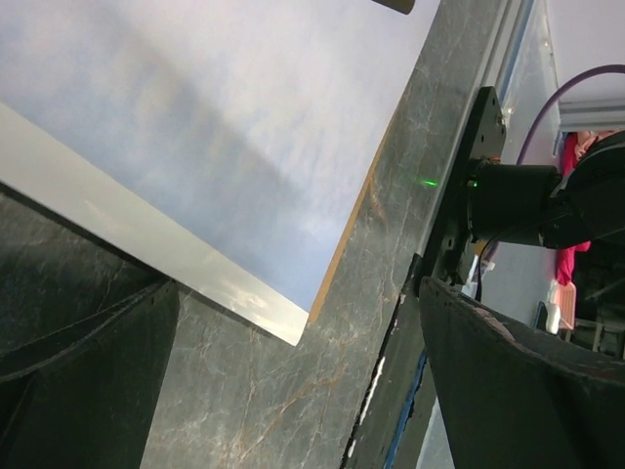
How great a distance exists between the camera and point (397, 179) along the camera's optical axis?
274mm

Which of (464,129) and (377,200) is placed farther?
(464,129)

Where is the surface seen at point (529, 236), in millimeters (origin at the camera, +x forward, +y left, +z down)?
(315, -160, 2)

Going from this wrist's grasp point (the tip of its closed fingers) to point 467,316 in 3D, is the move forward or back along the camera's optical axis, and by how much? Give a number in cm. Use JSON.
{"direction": "back", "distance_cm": 4.4}

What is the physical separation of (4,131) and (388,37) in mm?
197

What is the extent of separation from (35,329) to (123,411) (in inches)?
1.54

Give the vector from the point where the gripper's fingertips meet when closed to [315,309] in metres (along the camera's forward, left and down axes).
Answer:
(0.066, -0.008, 0.019)

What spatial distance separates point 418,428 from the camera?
0.341 meters

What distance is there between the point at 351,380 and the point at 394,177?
12.9cm

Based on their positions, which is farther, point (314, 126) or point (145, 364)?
point (314, 126)

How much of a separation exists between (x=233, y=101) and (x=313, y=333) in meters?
0.125

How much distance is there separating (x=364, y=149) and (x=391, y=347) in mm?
141

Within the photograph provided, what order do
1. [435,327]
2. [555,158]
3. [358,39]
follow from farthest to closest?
1. [555,158]
2. [358,39]
3. [435,327]

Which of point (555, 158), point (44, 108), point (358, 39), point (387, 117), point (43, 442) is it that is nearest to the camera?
point (43, 442)

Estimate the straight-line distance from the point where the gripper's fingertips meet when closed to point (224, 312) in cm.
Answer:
4.0

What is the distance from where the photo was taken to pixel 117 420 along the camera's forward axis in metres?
0.100

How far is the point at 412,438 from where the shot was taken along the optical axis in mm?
335

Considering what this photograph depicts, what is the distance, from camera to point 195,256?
153 mm

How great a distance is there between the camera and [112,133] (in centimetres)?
12.4

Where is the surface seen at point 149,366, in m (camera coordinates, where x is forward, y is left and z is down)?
(0.120, 0.047, 0.038)

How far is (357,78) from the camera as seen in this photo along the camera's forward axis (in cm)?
21.8

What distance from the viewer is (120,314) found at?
0.105 meters

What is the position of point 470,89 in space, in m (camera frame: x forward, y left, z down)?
(0.350, -0.130, -0.120)

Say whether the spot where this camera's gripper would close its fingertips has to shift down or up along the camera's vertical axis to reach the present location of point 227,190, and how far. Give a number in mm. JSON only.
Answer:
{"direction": "up", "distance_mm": 36}

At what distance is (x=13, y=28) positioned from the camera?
10.2cm

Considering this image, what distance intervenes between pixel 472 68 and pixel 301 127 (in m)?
0.226
